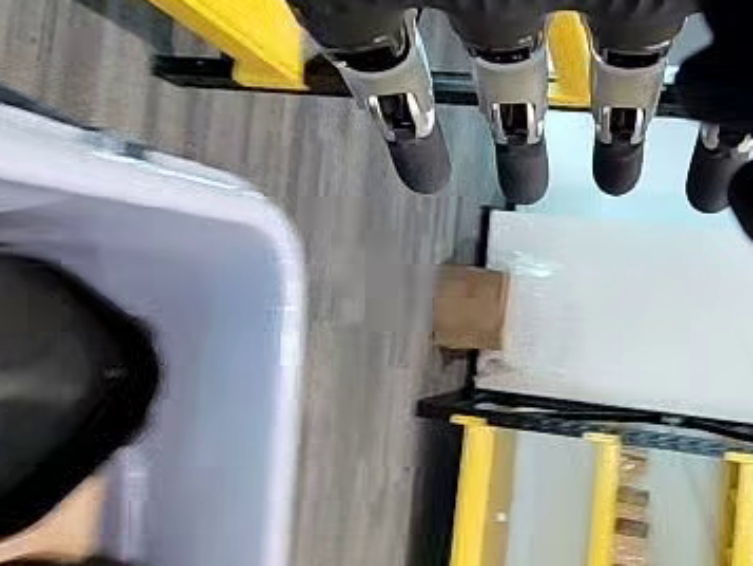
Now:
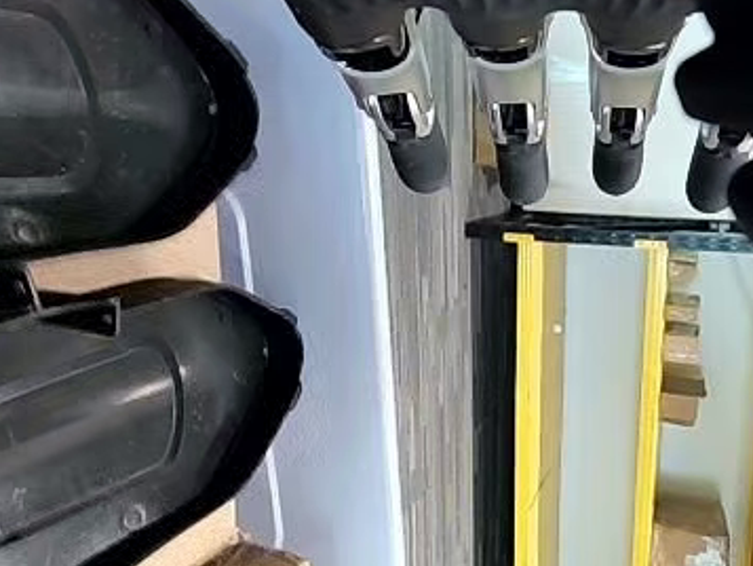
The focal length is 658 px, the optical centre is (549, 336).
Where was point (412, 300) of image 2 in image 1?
[348, 489]
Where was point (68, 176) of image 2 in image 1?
out of view
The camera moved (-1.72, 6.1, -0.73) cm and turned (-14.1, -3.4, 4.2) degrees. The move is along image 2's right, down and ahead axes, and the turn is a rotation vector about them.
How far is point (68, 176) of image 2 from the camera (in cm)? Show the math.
In image 1: out of view, so can't triangulate
Estimated depth ≈ 24.1 cm
